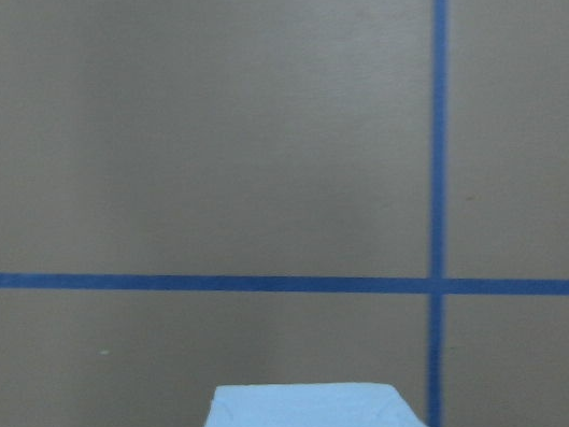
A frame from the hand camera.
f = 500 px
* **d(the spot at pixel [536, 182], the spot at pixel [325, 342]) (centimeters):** 17.6
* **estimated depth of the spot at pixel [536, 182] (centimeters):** 33.7
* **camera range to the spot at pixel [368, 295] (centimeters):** 32.8
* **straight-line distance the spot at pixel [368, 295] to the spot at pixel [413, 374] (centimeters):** 5.7
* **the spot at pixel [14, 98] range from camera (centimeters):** 34.5
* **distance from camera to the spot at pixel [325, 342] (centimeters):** 32.5
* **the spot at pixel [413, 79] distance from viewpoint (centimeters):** 34.7
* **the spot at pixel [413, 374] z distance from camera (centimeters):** 32.2
